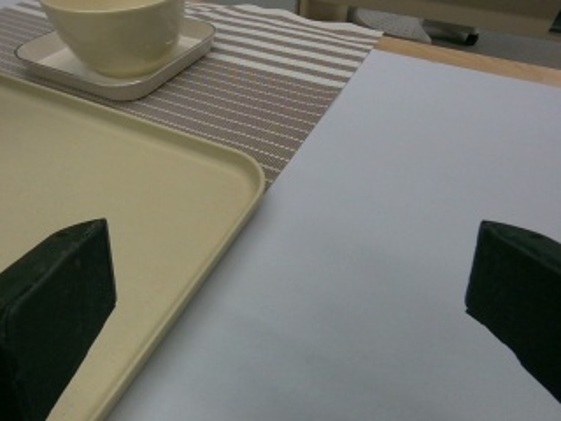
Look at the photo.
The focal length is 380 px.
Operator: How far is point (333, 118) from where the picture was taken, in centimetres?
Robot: Estimated at 30.4 cm.
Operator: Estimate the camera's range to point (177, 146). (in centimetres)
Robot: Around 26.0 cm.
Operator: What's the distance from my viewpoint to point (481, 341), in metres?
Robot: About 0.180 m from the camera.
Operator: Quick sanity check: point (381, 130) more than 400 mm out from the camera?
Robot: no
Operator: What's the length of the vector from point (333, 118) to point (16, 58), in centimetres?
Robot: Looks like 31.5 cm.
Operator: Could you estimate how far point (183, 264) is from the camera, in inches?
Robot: Roughly 7.7 in.
